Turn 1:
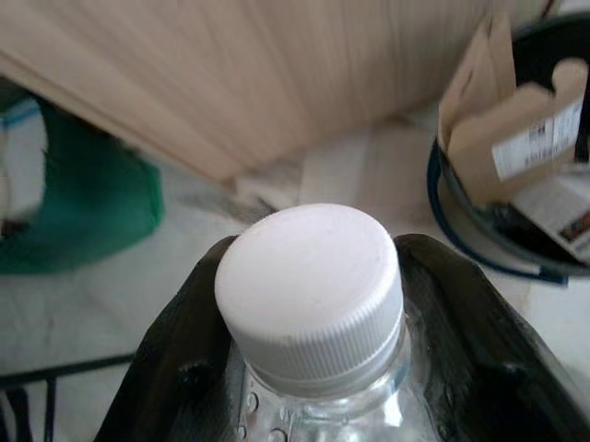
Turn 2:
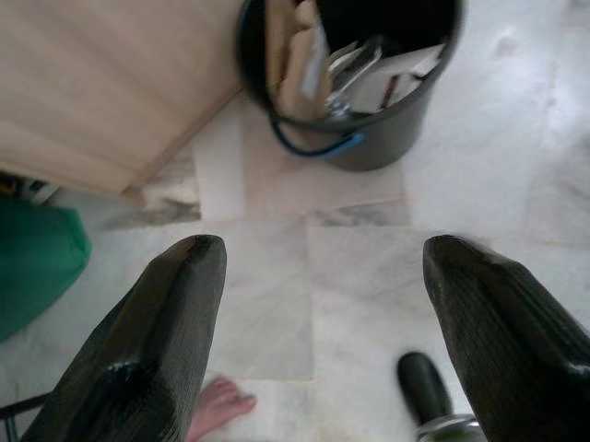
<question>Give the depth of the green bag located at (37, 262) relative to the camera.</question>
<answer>82.2 centimetres</answer>
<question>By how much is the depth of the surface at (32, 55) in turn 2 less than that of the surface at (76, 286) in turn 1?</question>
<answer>40.2 centimetres</answer>
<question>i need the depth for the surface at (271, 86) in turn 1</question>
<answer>48.9 centimetres</answer>
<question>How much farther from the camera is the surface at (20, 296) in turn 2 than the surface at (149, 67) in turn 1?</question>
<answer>44.3 centimetres</answer>
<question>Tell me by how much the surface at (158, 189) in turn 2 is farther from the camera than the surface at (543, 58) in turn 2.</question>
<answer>21.6 centimetres</answer>
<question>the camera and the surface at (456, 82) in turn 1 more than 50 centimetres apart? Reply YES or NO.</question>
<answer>NO</answer>
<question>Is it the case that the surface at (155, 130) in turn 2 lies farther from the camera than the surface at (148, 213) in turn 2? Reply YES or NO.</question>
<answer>NO</answer>
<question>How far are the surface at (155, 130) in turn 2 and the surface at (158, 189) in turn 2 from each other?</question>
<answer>19.1 centimetres</answer>
